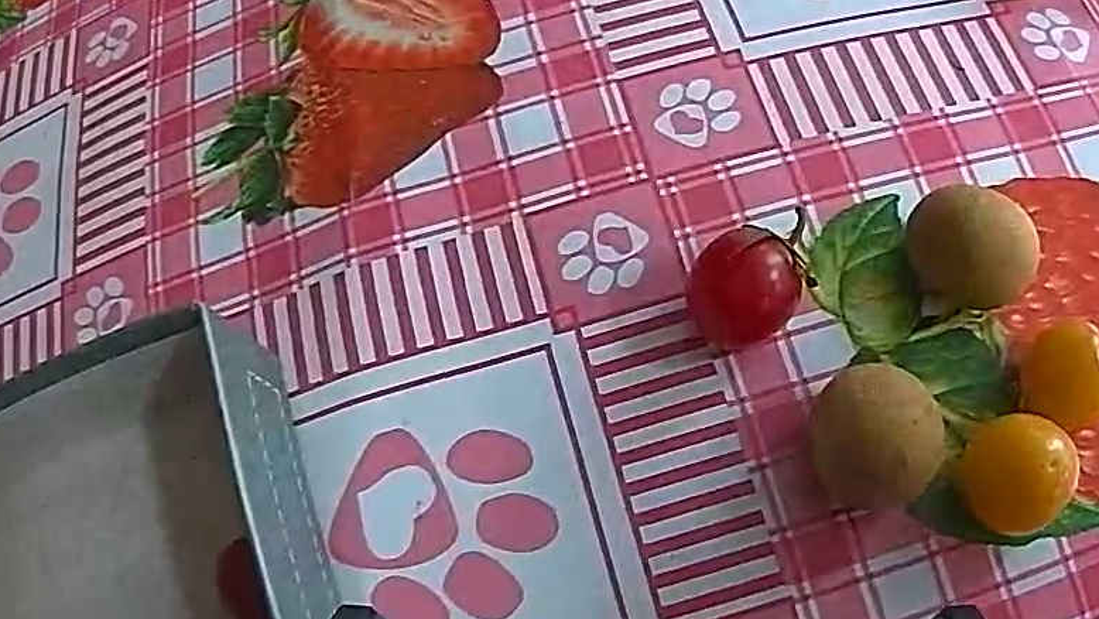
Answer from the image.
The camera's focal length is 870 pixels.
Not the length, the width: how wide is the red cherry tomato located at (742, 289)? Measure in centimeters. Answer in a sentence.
Side to side, the width of the red cherry tomato located at (742, 289) is about 2.4 centimeters.
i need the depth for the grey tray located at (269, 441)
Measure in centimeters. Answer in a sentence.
The camera sees the grey tray located at (269, 441) at a depth of 15.6 centimeters.
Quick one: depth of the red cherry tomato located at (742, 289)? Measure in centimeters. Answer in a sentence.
The red cherry tomato located at (742, 289) appears at a camera distance of 16.3 centimeters.
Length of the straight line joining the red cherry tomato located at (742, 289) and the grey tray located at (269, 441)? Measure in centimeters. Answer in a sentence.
The distance separating the red cherry tomato located at (742, 289) and the grey tray located at (269, 441) is roughly 9.5 centimeters.
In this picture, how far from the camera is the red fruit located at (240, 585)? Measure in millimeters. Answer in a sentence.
The red fruit located at (240, 585) lies at roughly 153 millimeters from the camera.
